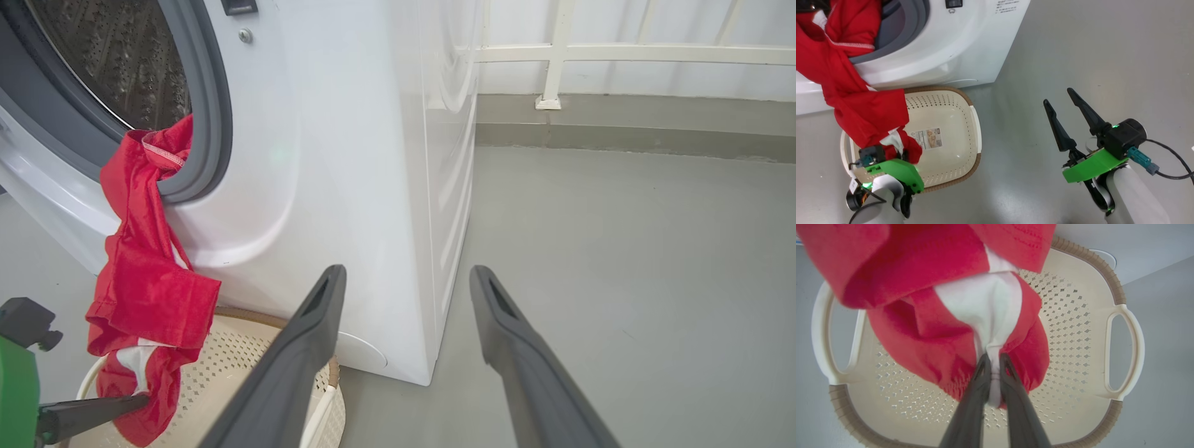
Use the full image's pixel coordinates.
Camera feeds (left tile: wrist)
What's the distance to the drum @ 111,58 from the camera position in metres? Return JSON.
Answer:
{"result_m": 0.432}
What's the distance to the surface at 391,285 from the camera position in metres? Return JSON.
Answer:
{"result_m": 0.286}
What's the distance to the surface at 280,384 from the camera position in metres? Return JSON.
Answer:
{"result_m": 0.061}
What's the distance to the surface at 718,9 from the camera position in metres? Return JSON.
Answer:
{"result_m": 0.720}
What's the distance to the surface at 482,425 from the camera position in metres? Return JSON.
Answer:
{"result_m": 0.401}
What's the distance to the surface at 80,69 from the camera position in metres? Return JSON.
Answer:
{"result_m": 0.371}
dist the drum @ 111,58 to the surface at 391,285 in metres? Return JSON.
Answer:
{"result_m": 0.528}
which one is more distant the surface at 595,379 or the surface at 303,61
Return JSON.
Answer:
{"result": "surface at 595,379"}
